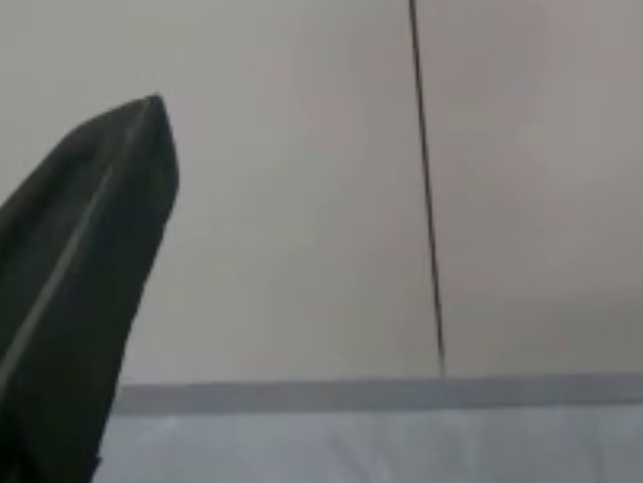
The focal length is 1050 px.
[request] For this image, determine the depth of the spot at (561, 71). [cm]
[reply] About 59.1 cm
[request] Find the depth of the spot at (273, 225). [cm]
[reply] About 69.9 cm
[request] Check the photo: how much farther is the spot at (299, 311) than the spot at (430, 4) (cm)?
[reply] About 19.3 cm
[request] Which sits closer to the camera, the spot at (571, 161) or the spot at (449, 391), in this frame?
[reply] The spot at (571, 161)
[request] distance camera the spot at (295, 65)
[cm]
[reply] About 60.2 cm
